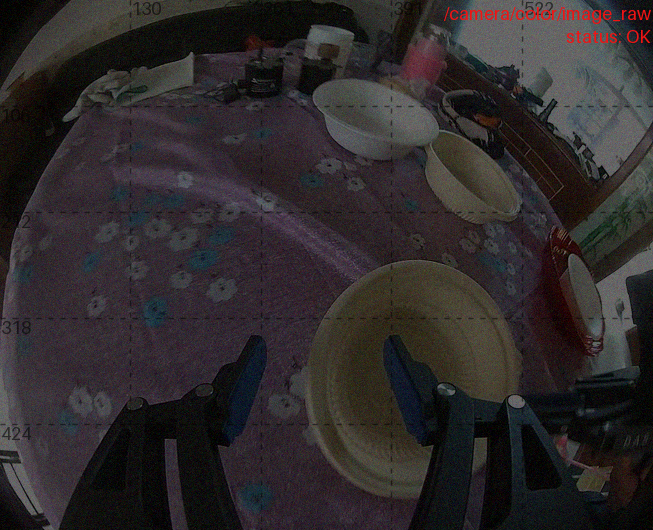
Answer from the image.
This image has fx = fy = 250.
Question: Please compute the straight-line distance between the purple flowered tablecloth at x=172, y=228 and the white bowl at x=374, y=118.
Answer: The distance is about 284 millimetres.

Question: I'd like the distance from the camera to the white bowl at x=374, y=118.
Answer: I'd estimate 291 millimetres.

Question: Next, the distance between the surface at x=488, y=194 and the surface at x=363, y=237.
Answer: Around 222 millimetres, point to point.

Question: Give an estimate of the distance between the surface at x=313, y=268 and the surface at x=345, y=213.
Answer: Estimated: 66 millimetres.

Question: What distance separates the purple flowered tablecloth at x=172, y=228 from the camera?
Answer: Approximately 181 millimetres.

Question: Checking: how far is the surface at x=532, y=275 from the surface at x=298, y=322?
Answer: roughly 311 millimetres

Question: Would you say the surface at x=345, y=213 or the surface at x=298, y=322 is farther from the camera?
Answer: The more distant is the surface at x=345, y=213.

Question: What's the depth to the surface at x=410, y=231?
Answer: I'd say 231 millimetres.

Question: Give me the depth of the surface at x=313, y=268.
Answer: The camera is 191 millimetres from the surface at x=313, y=268.

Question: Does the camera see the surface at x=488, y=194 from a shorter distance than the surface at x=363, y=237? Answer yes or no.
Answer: No.

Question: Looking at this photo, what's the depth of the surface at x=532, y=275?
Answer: 254 millimetres from the camera.

